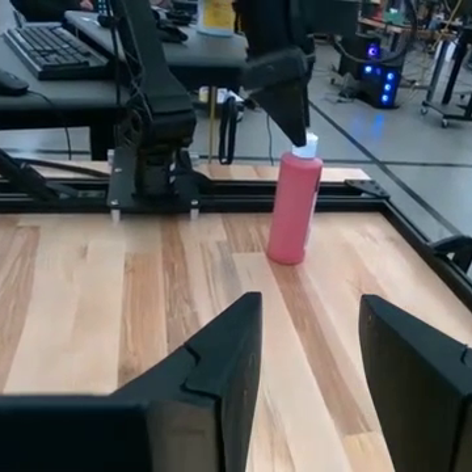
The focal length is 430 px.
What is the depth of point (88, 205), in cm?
58.4
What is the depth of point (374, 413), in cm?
37.2
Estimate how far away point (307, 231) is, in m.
0.537
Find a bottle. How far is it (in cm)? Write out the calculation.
Location: (299, 181)
Opposite edges: (276, 195), (315, 201)
Apparent span = √((315 − 276)² + (201 − 195)²) = 39 px
True span ≈ 4.7 cm
Distance = focal length × true span / apparent span = 430 × 4.7 / 39 = 51.8 cm
